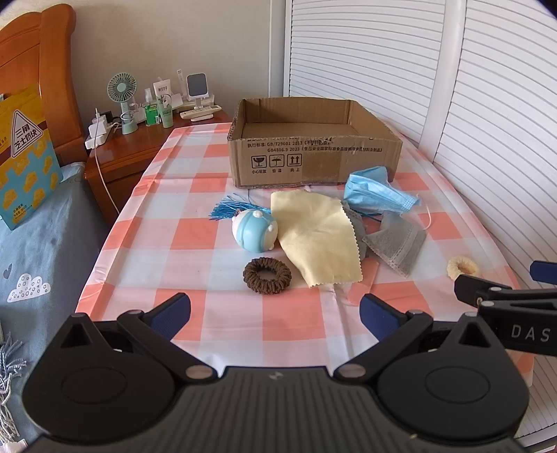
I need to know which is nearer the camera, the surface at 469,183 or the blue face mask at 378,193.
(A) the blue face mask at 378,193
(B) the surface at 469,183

A

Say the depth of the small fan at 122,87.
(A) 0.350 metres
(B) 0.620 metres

B

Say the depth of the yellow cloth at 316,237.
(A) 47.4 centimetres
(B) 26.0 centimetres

B

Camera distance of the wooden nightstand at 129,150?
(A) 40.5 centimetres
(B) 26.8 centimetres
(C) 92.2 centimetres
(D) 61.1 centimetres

D

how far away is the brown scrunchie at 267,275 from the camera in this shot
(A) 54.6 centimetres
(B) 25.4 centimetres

B

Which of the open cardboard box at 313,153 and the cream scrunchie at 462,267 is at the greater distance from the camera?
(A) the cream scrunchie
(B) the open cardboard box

B

